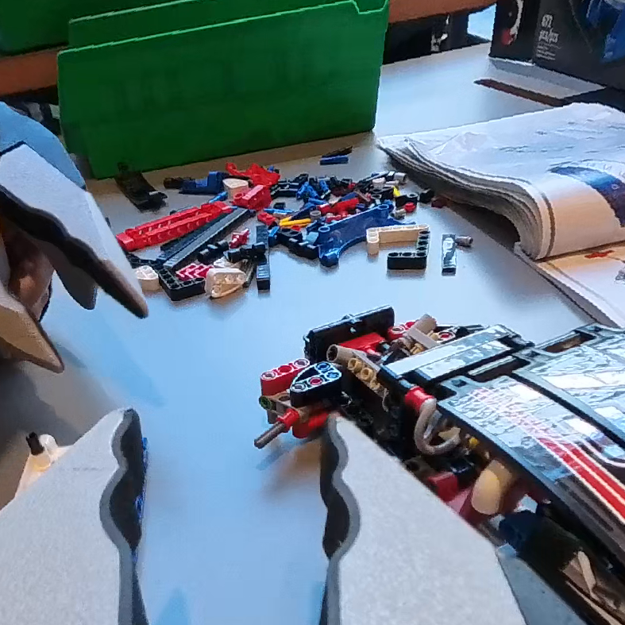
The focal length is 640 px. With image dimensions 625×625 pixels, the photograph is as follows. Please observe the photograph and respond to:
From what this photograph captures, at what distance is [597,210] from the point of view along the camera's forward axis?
1.308ft

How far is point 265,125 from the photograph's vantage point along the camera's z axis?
0.643 metres

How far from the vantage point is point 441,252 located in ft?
1.423

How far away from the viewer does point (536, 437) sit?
0.543 ft

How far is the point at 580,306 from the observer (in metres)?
0.363

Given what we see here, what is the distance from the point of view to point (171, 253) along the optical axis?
446 mm
